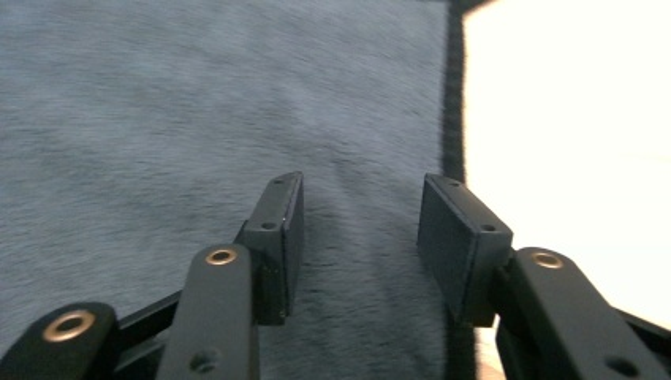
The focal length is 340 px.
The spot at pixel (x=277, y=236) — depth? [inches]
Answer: 2.9 in
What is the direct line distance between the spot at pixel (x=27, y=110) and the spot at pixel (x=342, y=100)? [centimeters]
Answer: 12.5 cm
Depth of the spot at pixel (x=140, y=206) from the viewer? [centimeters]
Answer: 11.8 cm
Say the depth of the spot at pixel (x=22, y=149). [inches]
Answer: 5.0 in
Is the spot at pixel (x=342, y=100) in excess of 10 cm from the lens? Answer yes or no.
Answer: yes
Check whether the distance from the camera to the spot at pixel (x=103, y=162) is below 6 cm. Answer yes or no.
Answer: no
